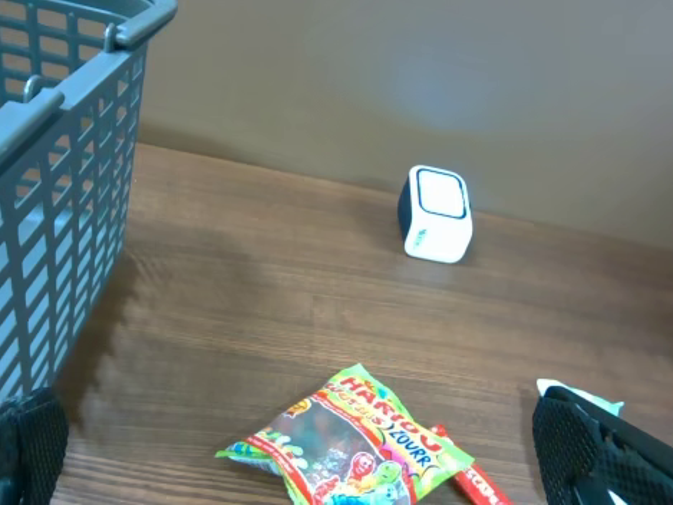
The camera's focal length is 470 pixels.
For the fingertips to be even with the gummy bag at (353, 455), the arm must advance 18.0 cm.
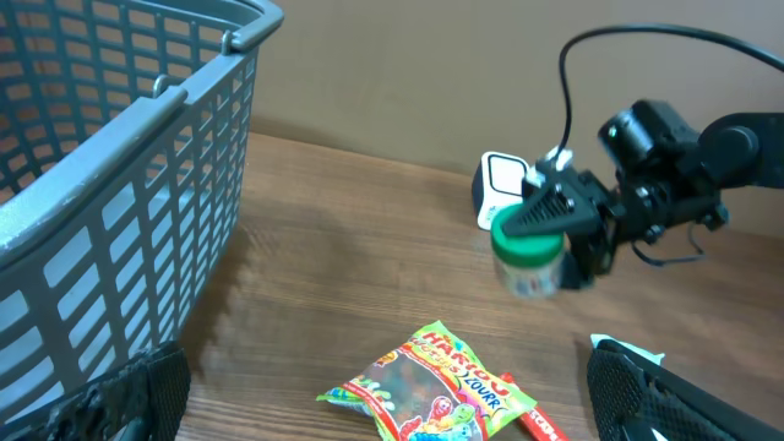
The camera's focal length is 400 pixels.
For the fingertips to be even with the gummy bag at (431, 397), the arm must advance 18.2 cm.
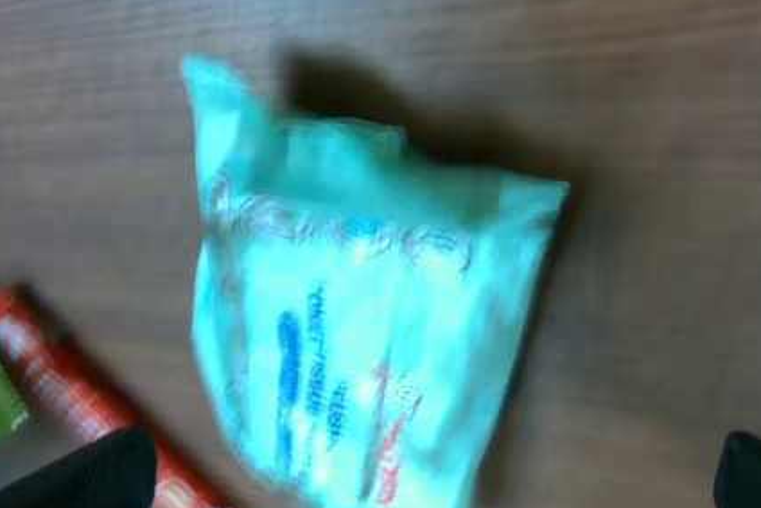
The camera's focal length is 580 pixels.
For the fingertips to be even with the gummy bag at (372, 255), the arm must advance 2.5 cm.
